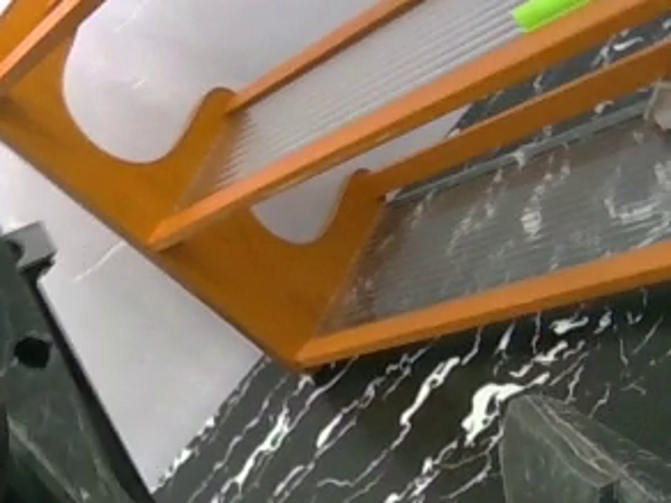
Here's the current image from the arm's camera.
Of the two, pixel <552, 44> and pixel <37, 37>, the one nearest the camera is pixel <552, 44>.
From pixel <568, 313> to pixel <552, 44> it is 185 mm.
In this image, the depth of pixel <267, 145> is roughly 549 mm.
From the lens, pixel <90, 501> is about 144 mm away.
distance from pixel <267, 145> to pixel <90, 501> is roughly 417 mm
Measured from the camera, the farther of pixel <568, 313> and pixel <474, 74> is pixel <568, 313>.
